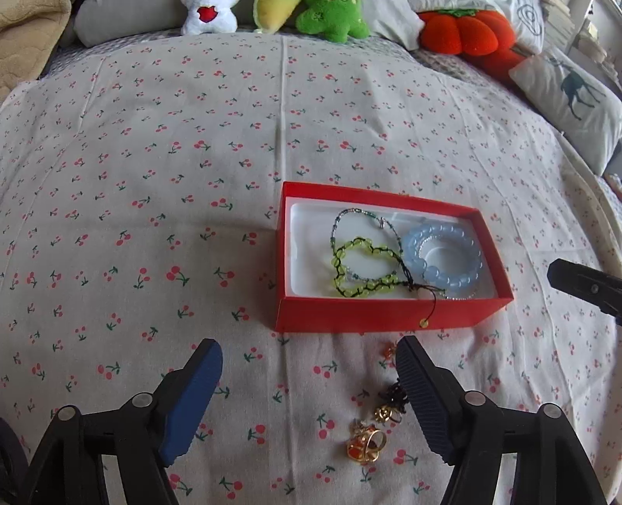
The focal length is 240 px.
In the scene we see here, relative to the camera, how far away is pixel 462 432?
0.061 m

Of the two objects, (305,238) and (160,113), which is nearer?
(305,238)

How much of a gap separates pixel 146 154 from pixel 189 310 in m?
0.188

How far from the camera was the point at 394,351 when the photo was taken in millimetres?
207

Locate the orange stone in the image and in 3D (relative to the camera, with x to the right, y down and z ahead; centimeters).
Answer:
(367,446), at (3.9, 12.7, 16.3)

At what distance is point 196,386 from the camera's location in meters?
0.083

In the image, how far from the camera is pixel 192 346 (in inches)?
7.04

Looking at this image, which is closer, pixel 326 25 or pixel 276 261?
pixel 276 261

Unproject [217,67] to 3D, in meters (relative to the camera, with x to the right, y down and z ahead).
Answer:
(-0.134, -0.277, 0.326)

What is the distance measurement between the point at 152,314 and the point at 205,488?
129 millimetres

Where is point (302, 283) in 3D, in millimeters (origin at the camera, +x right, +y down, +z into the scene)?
(-6, 15, 183)

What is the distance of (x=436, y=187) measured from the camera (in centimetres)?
30.6

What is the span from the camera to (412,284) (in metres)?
0.194

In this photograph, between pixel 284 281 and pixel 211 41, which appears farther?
pixel 211 41

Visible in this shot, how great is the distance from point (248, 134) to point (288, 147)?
0.163 ft

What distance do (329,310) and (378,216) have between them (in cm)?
9.4

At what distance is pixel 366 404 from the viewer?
184mm

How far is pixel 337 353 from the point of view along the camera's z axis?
0.203m
